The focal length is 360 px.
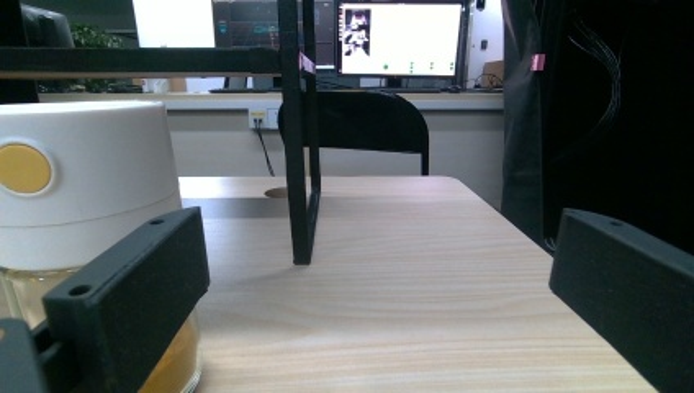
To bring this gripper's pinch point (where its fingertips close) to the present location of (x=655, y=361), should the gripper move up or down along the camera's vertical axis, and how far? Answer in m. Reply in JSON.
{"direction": "down", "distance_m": 0.024}

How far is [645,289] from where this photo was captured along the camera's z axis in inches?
2.63

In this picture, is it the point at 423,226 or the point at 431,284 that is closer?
the point at 431,284

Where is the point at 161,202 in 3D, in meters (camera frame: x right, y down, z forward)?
(-0.052, 0.002, 0.100)

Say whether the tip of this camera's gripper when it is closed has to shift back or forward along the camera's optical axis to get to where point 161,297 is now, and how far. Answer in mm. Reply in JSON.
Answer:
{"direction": "back", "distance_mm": 38}

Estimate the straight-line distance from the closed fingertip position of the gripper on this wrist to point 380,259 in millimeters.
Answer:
126

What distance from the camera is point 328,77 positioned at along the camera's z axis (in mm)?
1856

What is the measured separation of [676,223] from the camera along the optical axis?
1.06 metres

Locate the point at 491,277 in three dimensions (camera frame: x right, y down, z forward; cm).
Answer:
(8.6, 4.8, 20.9)

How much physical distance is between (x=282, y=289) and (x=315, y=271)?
0.03 meters

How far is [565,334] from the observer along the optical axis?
159 millimetres

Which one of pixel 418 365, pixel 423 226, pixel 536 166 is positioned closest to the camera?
pixel 418 365

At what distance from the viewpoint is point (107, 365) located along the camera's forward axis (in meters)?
0.06

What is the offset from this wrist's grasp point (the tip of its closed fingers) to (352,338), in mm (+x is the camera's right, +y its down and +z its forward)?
(-6, 57, 46)

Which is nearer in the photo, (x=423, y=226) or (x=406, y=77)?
(x=423, y=226)

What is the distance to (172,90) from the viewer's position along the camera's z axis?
1.75 metres

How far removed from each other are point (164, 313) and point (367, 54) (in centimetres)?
187.0

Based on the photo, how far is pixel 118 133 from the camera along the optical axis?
99mm

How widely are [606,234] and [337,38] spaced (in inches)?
74.37

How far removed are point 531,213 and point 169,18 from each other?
13.351ft

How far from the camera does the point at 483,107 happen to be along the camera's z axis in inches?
57.57

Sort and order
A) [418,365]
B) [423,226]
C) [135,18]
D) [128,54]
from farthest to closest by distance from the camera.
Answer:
1. [135,18]
2. [423,226]
3. [128,54]
4. [418,365]

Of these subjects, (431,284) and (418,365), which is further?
(431,284)

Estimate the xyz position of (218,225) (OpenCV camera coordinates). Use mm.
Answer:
(-105, 24, 291)

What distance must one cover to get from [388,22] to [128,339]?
1.90 meters

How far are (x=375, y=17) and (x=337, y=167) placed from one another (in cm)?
82.3

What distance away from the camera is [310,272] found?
21.5 cm
